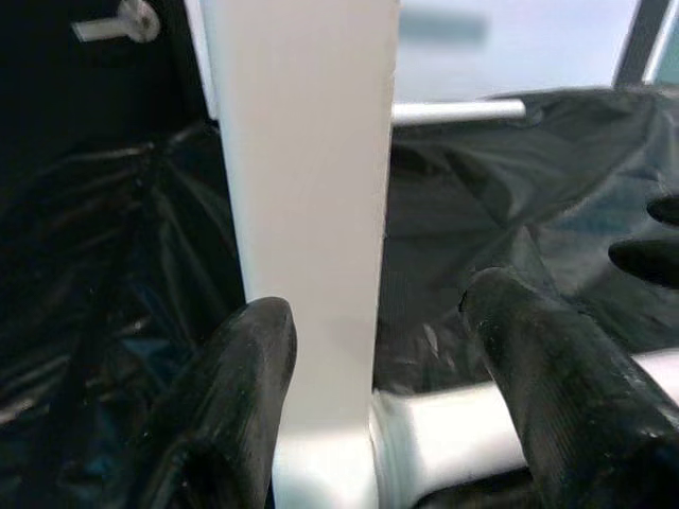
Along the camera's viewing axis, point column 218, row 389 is 6.3 cm out.
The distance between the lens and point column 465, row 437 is 17.2 cm.
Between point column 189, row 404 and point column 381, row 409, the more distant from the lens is point column 381, row 409.
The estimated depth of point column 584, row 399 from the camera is 6.1 cm.
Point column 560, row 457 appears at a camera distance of 6.4 cm.
